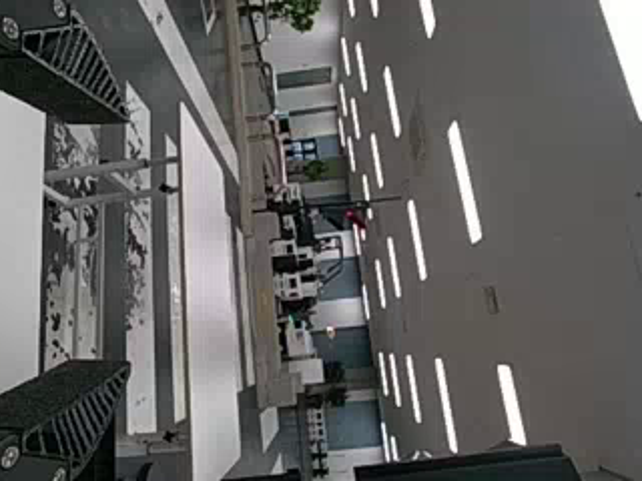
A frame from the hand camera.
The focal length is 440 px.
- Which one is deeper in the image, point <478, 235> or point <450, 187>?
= point <450, 187>
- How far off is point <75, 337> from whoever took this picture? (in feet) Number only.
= 5.5
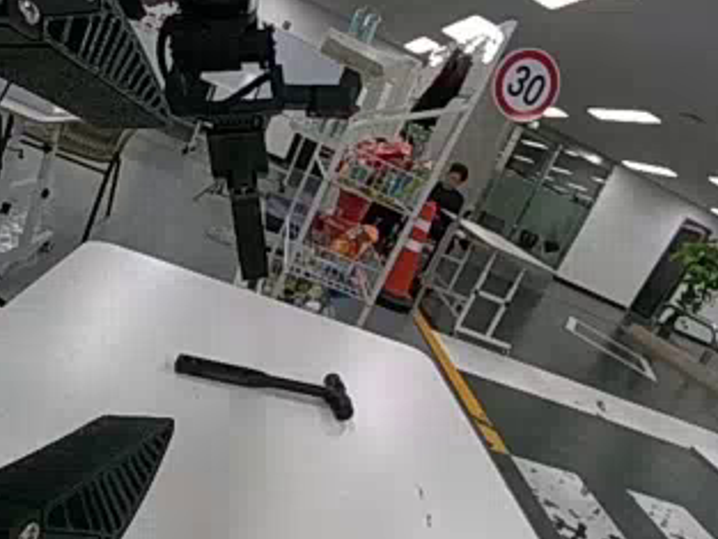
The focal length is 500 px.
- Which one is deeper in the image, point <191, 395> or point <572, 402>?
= point <572, 402>
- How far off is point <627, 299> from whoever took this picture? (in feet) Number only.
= 19.7
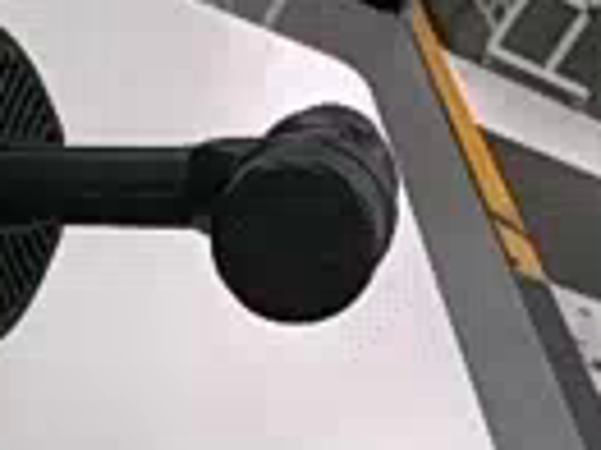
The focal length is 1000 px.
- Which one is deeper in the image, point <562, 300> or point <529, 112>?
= point <529, 112>
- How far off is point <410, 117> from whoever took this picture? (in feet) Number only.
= 9.8
